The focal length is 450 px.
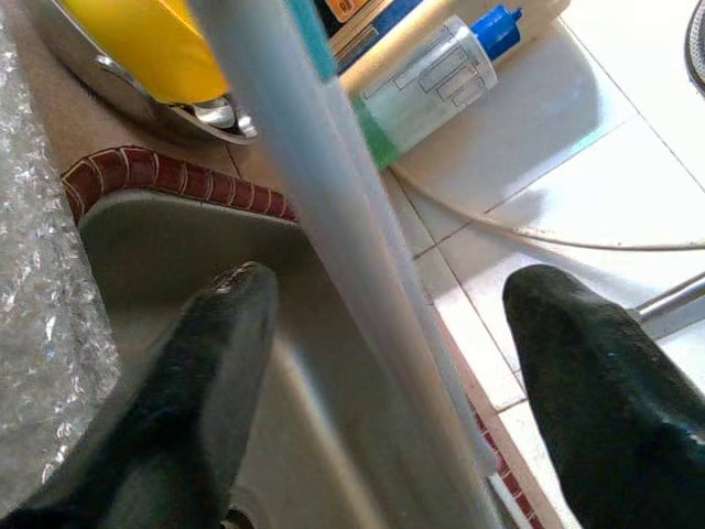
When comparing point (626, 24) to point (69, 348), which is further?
point (626, 24)

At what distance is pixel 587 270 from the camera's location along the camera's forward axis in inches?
17.29

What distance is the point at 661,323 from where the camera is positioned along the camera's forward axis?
0.41 m

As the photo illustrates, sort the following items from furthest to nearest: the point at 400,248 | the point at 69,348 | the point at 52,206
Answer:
the point at 52,206 → the point at 69,348 → the point at 400,248

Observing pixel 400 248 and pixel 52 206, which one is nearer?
pixel 400 248

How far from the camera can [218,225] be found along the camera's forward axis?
0.29 meters

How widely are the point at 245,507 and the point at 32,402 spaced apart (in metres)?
0.29

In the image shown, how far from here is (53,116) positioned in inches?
7.23

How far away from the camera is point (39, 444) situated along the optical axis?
9.7cm

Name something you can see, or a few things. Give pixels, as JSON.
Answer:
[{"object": "grey shaft", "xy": [332, 220]}]

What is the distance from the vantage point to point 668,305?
15.47 inches

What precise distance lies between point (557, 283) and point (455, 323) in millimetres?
418

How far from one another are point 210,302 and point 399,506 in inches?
16.22

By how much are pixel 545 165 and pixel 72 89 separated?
1.384ft

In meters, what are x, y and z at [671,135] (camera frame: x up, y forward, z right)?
(0.118, 0.425, 0.312)

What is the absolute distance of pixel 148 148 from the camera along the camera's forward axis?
226mm

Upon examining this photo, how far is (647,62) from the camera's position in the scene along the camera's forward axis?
1.439 ft

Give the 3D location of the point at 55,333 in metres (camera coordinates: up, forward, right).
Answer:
(-0.019, 0.114, -0.074)
